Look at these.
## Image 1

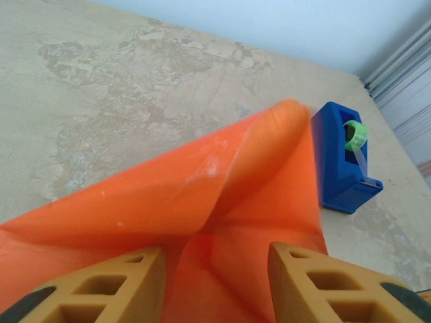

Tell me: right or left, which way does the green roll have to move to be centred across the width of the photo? left
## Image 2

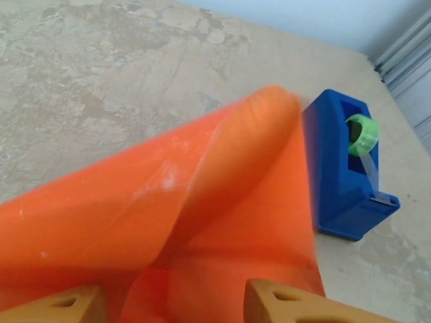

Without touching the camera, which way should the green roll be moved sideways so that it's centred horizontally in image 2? left
